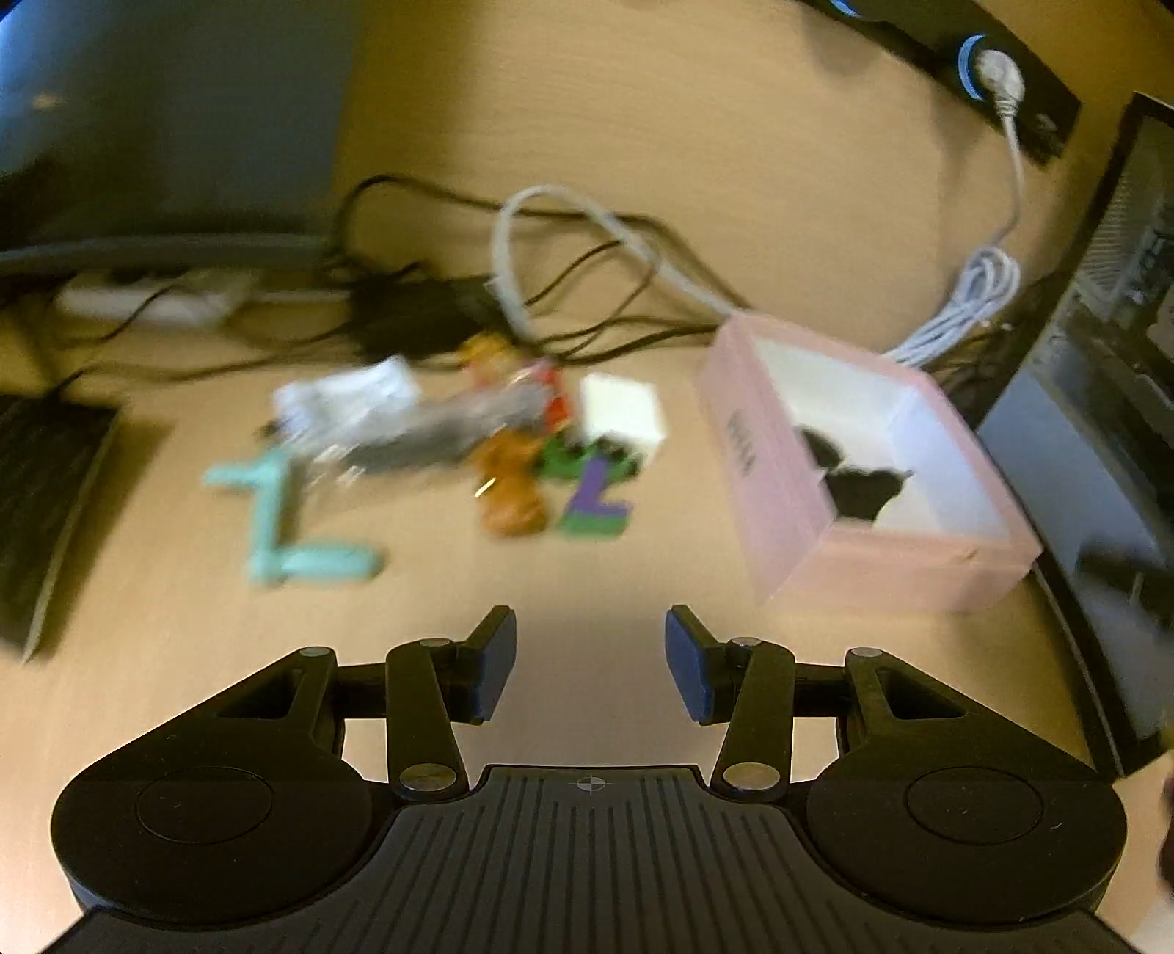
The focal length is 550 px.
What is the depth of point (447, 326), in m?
0.339
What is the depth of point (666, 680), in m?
0.232
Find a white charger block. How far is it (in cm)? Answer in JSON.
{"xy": [621, 409], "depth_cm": 32.4}
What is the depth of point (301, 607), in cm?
21.1
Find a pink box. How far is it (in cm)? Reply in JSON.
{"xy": [952, 541], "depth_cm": 24.9}
